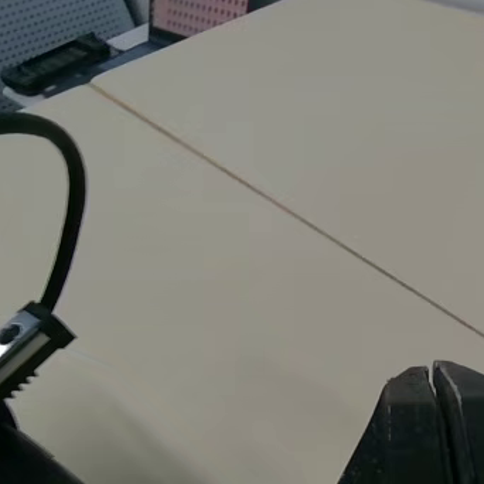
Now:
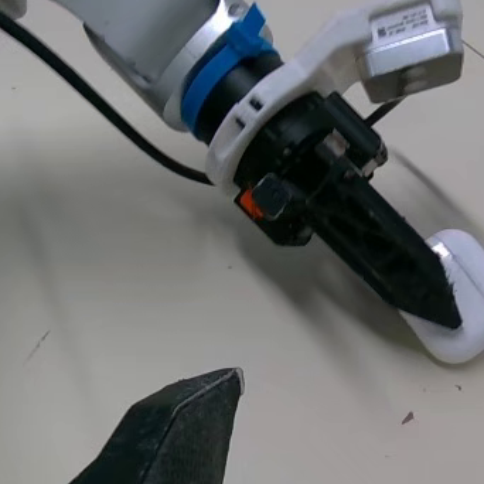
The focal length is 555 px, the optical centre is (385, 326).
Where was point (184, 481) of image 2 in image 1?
on the gripper
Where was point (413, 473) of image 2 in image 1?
out of view
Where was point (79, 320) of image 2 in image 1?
out of view
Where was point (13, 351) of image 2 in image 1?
out of view
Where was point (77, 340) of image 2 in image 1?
out of view
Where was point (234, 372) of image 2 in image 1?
on the gripper
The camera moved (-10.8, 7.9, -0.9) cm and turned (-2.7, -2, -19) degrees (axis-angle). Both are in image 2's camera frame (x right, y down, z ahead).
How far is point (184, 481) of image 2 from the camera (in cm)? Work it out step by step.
Match in image 1: it moves with the camera, so can't triangulate
Estimated depth: about 7.5 cm
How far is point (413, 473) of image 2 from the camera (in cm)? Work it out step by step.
Match in image 1: out of view, so can't triangulate
Estimated depth: about 19.9 cm
